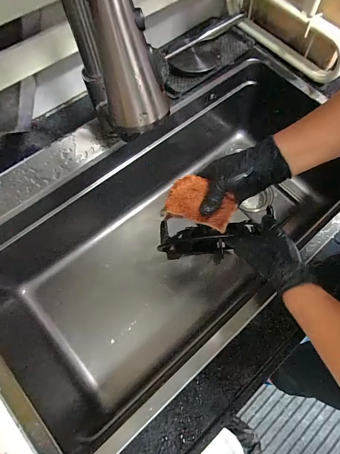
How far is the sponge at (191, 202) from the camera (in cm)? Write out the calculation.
Edges: (167, 193), (235, 211)
Physical span ≈ 10.6 cm
Span in the image = √((235 − 167)² + (211 − 193)²) = 70 px
Focal length ≈ 270 px
Distance from the camera = focal length × physical span / span in the image = 270 × 10.6 / 70 = 40.9 cm
